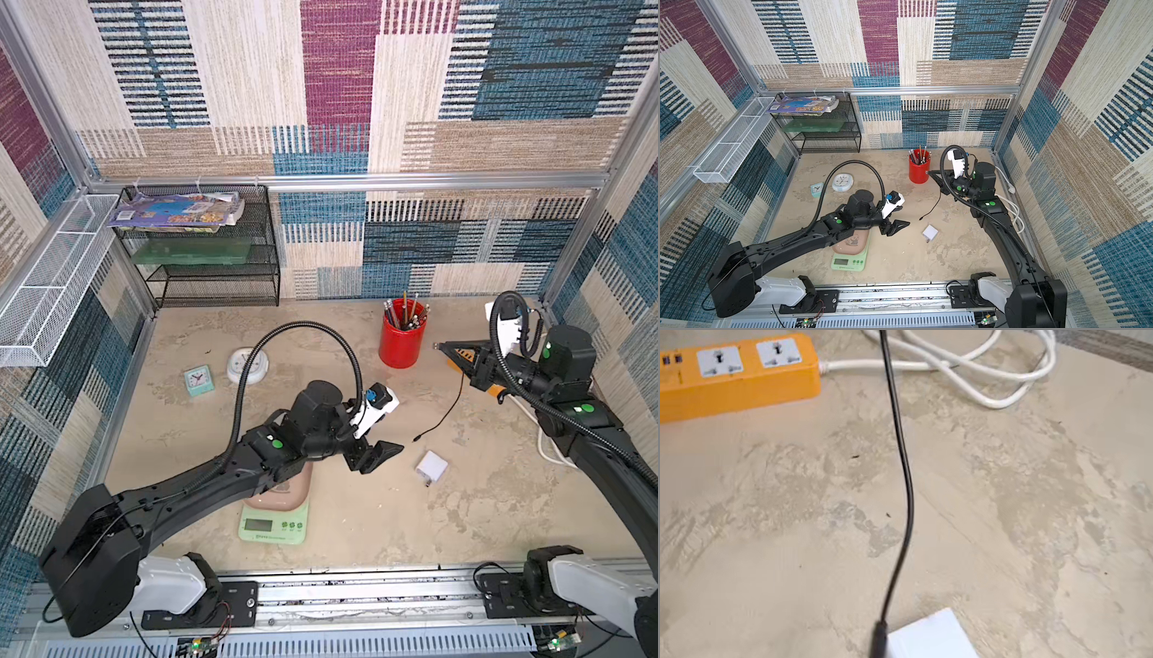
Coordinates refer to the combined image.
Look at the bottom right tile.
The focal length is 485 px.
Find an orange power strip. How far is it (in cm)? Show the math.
Location: (724, 378)
Edge pixels: (714, 346), (724, 412)
Size in the image = sqrt((724 - 714)^2 + (412 - 346)^2) = 67 px
Real size: about 5.5 cm
Depth = focal length * real size / size in the image = 485 * 5.5 / 67 = 39.8 cm
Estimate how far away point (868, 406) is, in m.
0.447
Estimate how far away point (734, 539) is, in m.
0.349
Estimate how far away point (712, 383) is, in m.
0.399
